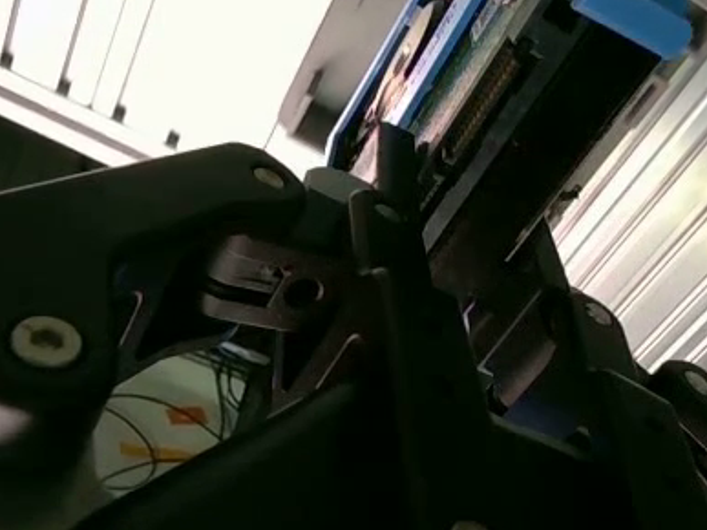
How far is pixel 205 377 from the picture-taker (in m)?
1.596

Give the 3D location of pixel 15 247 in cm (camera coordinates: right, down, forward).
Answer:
(-3.6, -0.2, 7.9)

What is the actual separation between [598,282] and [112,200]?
1.643ft

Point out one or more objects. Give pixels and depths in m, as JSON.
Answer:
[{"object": "disk", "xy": [508, 59], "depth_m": 0.128}]

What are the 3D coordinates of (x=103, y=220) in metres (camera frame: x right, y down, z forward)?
(-0.030, -0.005, 0.088)

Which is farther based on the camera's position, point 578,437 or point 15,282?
point 578,437

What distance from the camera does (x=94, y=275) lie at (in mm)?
81

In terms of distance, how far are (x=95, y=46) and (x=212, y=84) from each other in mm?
79

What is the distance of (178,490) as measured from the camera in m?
0.067

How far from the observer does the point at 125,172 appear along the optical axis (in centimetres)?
9.8

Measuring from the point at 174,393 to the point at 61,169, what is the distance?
21.13 inches

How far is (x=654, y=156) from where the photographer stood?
1.577 feet

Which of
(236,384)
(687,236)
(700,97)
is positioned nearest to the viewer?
(700,97)

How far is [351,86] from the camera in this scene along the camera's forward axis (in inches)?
18.52

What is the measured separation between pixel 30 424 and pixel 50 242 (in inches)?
0.91

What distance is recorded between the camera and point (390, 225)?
11.1 centimetres

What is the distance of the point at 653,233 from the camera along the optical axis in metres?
0.514
